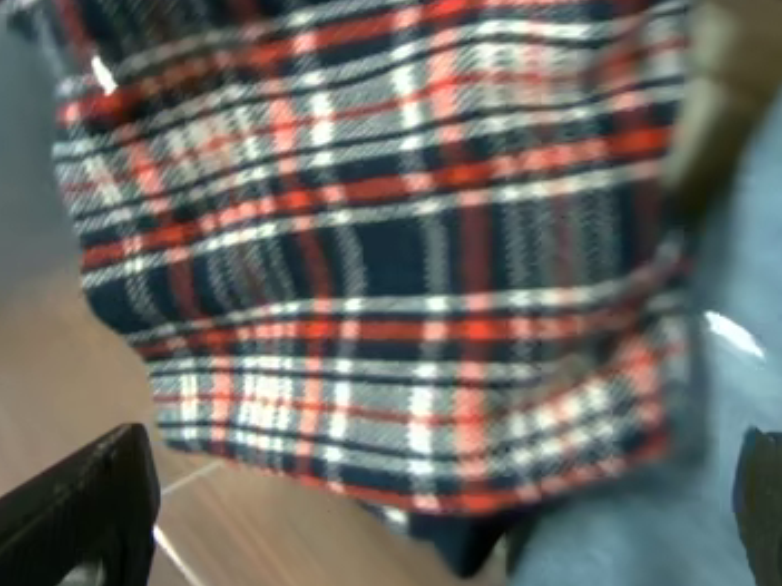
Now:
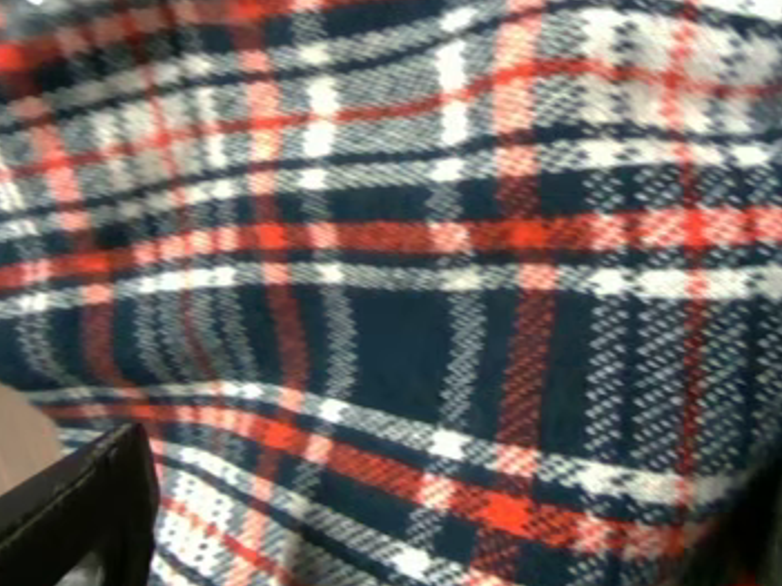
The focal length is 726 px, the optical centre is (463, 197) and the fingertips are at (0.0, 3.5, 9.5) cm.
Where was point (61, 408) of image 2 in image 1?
[151, 345]
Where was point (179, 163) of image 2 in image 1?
[227, 159]
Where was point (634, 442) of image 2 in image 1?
[537, 275]
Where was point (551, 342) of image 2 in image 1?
[483, 232]
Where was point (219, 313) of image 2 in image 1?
[266, 254]
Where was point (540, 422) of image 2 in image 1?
[485, 277]
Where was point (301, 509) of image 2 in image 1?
[346, 366]
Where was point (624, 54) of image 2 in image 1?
[501, 66]
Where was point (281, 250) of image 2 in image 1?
[305, 207]
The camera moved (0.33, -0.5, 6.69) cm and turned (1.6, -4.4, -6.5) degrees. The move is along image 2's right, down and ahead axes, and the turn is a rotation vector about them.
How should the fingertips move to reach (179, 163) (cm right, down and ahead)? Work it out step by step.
Same point in image 1: (227, 159)
Lens distortion: small
Without the rotation = (227, 159) rotated by (-1.6, 4.4, 6.5) degrees = (292, 157)
Disparity in x = 292 - 179 = 113 px
Pixels from centre = 292 - 463 = -171 px
Depth = (focal length × move right - pixels from centre × move ahead) / disparity = (726 × 0.33 - (-171) × 6.69) / 113 = (239.58 - (-1143.99)) / 113 = 1383.57 / 113 = 12.2 cm
Right of the camera = (x - centre x) × depth / focal length = (179 - 463) × 12.2 / 726 = -4.8 cm
Down from the camera = (y - centre y) × depth / focal length = (163 - 197) × 12.2 / 726 = -0.6 cm
Offset = (right, down, depth) - fingertips = (-4.8, -0.6, 12.2) - (0.0, 3.5, 9.5) = (-4.8, -4.1, 2.7) cm
Between the fingers? no
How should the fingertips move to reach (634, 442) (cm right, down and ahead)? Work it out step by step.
Same point in image 1: (537, 275)
Lens distortion: small
Without the rotation = (537, 275) rotated by (-1.6, 4.4, 6.5) degrees = (583, 308)
Disparity in y = 308 - 442 = -134 px
Pixels from centre = 308 - 197 = 111 px
Depth = (focal length × move down - pixels from centre × move ahead) / disparity = (726 × (-0.5) - 111 × 6.69) / (-134) = (-363 - 742.59) / (-134) = -1105.59 / (-134) = 8.3 cm
Right of the camera = (x - centre x) × depth / focal length = (634 - 463) × 8.3 / 726 = 2.0 cm
Down from the camera = (y - centre y) × depth / focal length = (442 - 197) × 8.3 / 726 = 2.8 cm
Offset = (right, down, depth) - fingertips = (2.0, 2.8, 8.3) - (0.0, 3.5, 9.5) = (2.0, -0.7, -1.2) cm
Between the fingers? maybe
